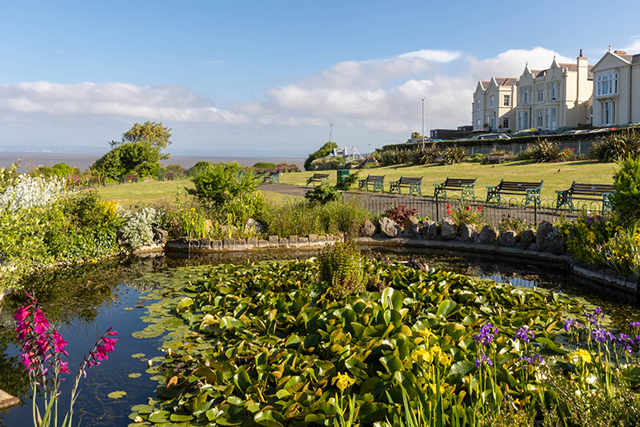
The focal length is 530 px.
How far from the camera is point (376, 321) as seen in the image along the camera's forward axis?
538 cm

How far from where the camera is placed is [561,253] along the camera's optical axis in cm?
1014

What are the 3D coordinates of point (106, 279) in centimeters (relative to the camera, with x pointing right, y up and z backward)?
(-361, -112, -923)

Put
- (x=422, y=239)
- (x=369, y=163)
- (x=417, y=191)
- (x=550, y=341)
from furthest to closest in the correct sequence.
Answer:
1. (x=369, y=163)
2. (x=417, y=191)
3. (x=422, y=239)
4. (x=550, y=341)

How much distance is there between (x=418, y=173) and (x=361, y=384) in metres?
26.7

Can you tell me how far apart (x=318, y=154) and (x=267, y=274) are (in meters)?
41.0

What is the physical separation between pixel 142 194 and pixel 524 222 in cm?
1600

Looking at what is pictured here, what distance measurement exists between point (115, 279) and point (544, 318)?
22.7 feet

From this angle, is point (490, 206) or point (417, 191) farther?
point (417, 191)

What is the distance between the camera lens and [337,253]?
23.2ft

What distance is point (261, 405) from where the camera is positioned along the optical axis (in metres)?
4.11

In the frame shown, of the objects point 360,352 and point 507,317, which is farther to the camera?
point 507,317

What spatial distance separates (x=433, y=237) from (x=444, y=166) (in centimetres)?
2159

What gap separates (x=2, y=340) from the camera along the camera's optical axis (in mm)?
6334

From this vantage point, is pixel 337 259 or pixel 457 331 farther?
pixel 337 259

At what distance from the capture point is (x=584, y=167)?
79.5 feet

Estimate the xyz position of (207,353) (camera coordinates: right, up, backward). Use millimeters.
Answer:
(-1075, -1348, -5149)

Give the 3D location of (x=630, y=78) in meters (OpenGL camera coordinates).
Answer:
(28.58, 12.37, -47.07)

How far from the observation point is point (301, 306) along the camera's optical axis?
20.5 ft

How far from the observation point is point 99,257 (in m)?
10.8

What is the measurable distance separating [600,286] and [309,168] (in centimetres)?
3794

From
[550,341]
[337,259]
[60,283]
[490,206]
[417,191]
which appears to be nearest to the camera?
[550,341]

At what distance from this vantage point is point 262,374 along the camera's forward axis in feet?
14.7
